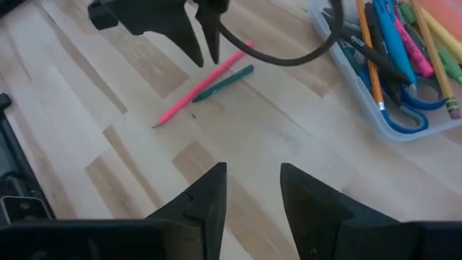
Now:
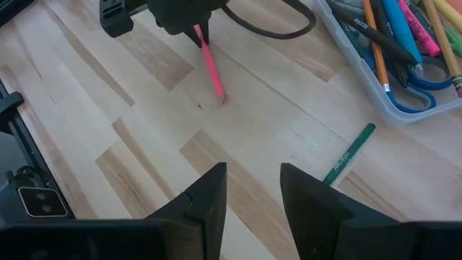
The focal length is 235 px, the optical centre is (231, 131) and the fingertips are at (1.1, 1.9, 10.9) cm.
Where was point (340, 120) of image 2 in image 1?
[335, 137]
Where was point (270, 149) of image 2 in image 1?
[263, 162]
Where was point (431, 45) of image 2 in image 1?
[424, 66]
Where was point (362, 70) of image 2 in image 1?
[358, 87]
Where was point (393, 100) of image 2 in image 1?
[387, 118]
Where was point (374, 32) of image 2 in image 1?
[369, 49]
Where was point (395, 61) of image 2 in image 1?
[390, 80]
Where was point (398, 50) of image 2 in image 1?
[393, 70]
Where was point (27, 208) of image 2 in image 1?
[8, 218]
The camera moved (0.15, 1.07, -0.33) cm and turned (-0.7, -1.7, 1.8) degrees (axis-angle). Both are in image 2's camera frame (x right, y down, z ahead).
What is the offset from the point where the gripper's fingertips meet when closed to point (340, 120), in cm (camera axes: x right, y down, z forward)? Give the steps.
Same point in image 1: (335, 137)
Lens distortion: small, but the shift is too small to rely on once the turn is undone
Depth ~ 25.2 cm
Right of the camera = (x - centre x) * depth / focal length = (340 - 231) * 25.2 / 235 = 11.7 cm
Down from the camera = (y - centre y) * depth / focal length = (120 - 131) * 25.2 / 235 = -1.2 cm
From the fingertips = (right, down, depth) - fingertips = (11.7, -1.2, 25.2) - (1.1, 1.9, 10.9) = (10.6, -3.1, 14.3) cm
If I closed now, would that point be between the fingertips? no
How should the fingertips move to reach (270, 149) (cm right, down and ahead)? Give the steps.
Same point in image 1: (263, 162)
Lens distortion: small
Corrected for the turn = (263, 162) rotated by (0.7, 1.7, -1.8) degrees = (271, 158)
Disparity in y = 158 - 149 = 9 px, too small to triangulate
Depth ~ 25.7 cm
Right of the camera = (x - centre x) * depth / focal length = (270 - 231) * 25.7 / 235 = 4.3 cm
Down from the camera = (y - centre y) * depth / focal length = (149 - 131) * 25.7 / 235 = 2.0 cm
From the fingertips = (right, down, depth) - fingertips = (4.3, 2.0, 25.7) - (1.1, 1.9, 10.9) = (3.2, 0.1, 14.8) cm
If I closed now, would that point be between the fingertips? no
